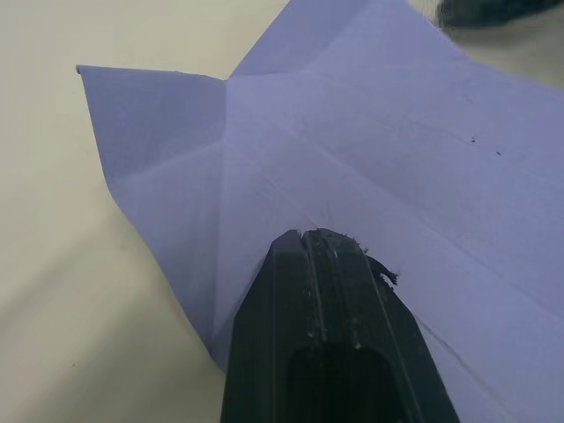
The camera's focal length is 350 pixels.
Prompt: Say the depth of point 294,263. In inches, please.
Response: 2.7 in

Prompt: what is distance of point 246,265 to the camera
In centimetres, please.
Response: 9.5 cm

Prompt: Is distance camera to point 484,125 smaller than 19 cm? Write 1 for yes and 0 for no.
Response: 1

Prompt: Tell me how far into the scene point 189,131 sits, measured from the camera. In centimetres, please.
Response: 11.3 cm

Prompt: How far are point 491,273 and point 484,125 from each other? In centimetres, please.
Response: 6.1 cm

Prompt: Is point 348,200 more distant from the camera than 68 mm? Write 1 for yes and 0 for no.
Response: 1

